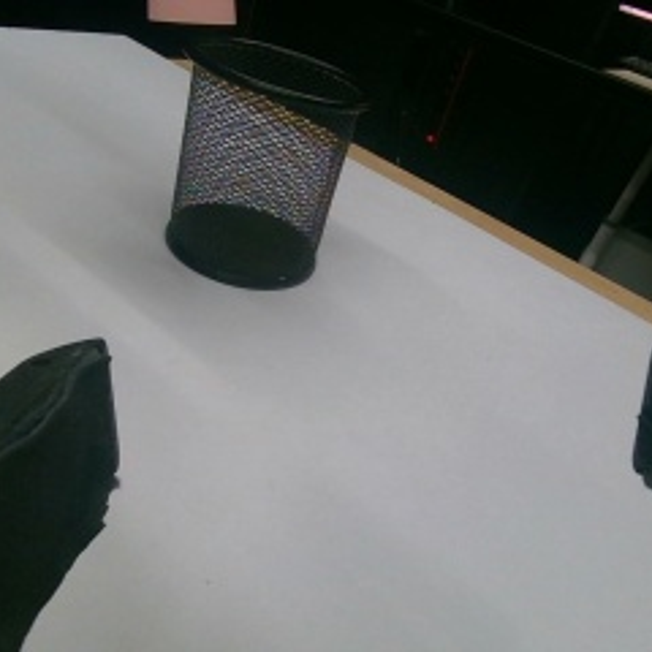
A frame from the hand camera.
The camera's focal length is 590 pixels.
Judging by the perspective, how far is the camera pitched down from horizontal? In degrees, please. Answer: 32 deg
